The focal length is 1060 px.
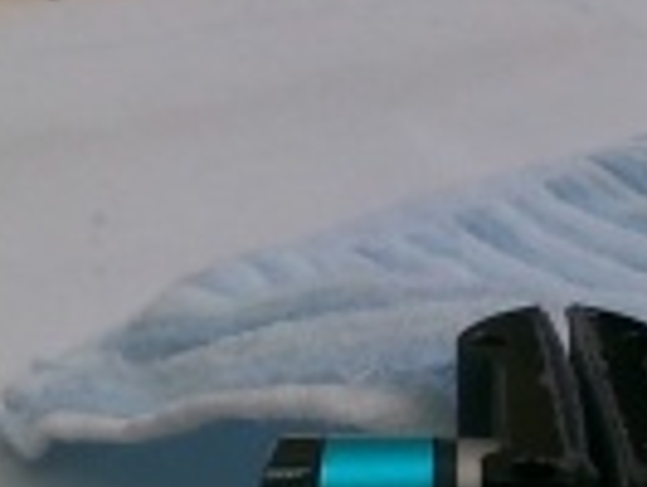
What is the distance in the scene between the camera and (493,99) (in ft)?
1.115

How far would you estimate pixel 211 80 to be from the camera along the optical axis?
0.311m

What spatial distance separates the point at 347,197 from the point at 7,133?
85mm

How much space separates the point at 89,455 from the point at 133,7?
0.170 meters

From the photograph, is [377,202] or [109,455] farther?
[377,202]

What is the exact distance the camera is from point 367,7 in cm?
36.6

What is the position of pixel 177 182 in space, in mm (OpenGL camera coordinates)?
(-35, 15, -272)

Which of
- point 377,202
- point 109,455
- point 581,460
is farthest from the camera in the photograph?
point 377,202

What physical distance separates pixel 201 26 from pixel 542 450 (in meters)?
0.269

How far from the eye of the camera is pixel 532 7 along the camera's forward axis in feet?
1.308

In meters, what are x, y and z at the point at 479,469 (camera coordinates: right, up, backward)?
(0.012, -0.018, -0.081)

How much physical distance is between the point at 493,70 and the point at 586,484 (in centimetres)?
29.0

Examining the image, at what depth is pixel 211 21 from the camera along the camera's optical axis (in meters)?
0.335

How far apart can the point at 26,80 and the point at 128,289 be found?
81 mm

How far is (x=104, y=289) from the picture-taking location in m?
0.238

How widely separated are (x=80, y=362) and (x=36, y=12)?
14.2 cm

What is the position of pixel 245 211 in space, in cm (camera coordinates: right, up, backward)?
(-1.8, 0.7, -26.9)

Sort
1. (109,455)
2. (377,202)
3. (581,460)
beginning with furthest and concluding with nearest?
1. (377,202)
2. (109,455)
3. (581,460)

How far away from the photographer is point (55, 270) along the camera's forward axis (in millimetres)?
239

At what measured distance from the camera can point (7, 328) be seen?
0.224 metres

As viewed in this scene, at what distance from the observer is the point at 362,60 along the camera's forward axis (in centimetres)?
34.0
